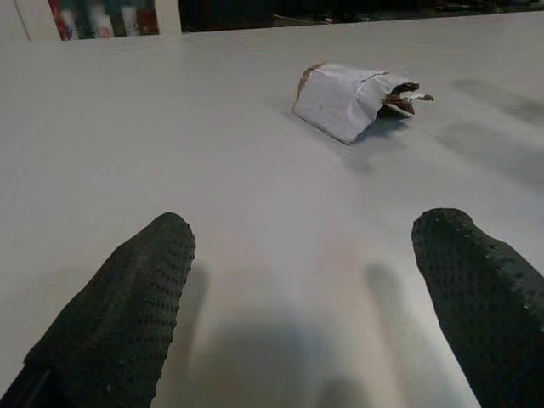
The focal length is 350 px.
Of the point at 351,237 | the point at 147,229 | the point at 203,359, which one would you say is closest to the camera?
the point at 147,229

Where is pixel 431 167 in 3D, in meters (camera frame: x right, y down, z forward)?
(0.104, -0.023, 0.228)

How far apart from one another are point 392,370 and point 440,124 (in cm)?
22.5

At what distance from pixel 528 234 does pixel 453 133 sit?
11.6 cm

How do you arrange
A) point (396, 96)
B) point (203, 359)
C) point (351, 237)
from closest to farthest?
1. point (203, 359)
2. point (351, 237)
3. point (396, 96)

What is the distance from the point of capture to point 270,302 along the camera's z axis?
137mm

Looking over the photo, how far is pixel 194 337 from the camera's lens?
0.404 feet

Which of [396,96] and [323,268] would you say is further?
[396,96]

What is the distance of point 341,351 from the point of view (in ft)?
0.400

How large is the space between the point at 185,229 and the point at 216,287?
0.175ft

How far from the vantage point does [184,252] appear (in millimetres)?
94

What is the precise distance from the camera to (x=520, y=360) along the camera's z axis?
0.059 metres

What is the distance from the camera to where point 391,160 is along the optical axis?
0.234 m

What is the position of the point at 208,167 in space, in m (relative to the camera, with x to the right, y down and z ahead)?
(-0.042, -0.022, 0.216)

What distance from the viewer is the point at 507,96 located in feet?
1.107

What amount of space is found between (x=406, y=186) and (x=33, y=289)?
0.646 ft

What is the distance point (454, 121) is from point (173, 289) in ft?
0.922

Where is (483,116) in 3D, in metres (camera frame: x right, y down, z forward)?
(0.181, -0.075, 0.297)

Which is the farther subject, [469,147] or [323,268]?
[469,147]

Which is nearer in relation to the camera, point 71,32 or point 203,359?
point 203,359

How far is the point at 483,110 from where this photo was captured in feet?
1.003

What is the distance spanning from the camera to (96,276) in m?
0.070
